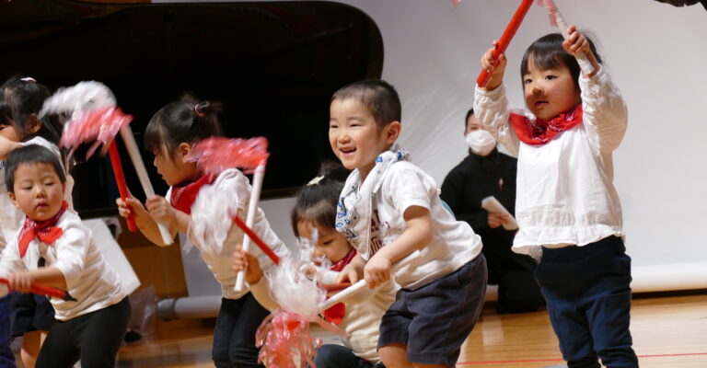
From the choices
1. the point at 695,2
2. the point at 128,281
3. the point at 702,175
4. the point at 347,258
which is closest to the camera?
the point at 695,2

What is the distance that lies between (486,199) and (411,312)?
4.53 m

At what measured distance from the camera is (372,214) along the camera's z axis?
13.5 ft

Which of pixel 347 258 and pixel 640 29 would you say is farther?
pixel 640 29

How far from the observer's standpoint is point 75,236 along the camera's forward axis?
15.7ft

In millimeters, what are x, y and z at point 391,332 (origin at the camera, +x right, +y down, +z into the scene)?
(90, 349, 4234)

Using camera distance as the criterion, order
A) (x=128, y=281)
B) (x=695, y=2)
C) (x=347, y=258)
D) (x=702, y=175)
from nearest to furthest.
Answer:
(x=695, y=2) → (x=347, y=258) → (x=128, y=281) → (x=702, y=175)

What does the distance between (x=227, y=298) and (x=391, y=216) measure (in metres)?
1.24

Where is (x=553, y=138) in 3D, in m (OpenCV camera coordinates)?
(0.46, -0.11, 4.16)

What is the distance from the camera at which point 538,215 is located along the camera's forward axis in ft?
13.5

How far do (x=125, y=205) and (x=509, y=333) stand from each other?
3470mm

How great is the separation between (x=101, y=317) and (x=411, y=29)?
5148 millimetres

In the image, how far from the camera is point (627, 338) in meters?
3.94

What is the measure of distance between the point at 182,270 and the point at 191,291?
0.15 m

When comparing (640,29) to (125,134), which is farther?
(640,29)

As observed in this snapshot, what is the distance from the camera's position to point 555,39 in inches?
165

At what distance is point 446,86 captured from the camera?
9719 mm

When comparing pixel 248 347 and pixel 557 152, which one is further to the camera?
pixel 248 347

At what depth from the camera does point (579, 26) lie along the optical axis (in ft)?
29.8

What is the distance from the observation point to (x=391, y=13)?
9.95 meters

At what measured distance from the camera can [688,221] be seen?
9016mm

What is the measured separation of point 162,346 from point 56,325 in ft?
12.8

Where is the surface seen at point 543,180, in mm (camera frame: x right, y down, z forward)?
(433, -7, 4109)
